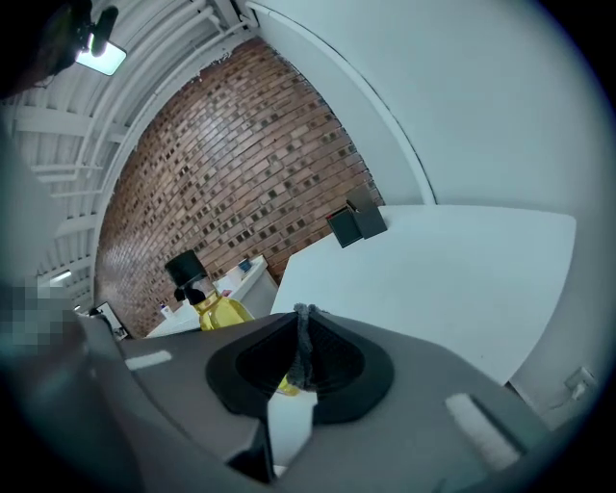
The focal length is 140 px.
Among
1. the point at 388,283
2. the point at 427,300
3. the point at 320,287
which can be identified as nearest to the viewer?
the point at 427,300

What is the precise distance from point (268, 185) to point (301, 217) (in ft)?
0.900

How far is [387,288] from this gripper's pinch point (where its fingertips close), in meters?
0.190

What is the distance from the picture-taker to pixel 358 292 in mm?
260

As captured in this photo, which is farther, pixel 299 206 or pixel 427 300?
pixel 299 206

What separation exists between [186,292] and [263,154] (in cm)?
87.3

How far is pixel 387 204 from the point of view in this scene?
0.756m

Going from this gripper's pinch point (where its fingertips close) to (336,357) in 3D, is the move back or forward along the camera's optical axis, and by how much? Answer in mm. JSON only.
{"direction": "back", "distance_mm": 41}

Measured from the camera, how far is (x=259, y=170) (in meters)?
0.787

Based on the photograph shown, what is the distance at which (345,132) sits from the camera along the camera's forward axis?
2.308 feet

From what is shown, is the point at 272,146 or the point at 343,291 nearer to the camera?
the point at 343,291

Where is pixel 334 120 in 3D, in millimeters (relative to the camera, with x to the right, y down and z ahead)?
(166, -700, 689)

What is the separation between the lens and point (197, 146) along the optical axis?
0.749m

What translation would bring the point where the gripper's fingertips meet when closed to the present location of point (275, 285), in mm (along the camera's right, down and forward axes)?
(-191, 235, 813)

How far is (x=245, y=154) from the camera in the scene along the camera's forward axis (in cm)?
76.4

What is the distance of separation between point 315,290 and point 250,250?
2.234 ft

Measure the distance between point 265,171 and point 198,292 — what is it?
2.718 ft

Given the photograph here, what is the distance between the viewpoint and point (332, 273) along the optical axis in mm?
379

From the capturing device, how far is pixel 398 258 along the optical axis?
271 mm

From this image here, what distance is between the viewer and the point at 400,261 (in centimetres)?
26.1

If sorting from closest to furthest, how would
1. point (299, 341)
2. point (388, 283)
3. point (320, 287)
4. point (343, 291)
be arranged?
point (299, 341) < point (388, 283) < point (343, 291) < point (320, 287)

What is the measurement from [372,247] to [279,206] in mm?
611

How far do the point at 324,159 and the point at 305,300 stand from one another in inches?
29.41

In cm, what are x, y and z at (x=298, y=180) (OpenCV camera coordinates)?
(-4.0, -35.0, 79.2)

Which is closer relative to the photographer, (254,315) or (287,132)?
(254,315)

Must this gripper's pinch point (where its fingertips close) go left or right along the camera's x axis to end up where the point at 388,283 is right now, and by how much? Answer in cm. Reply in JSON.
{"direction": "right", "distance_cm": 15.4}

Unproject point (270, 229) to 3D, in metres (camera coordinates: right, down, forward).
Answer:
(-0.214, -0.074, 0.872)
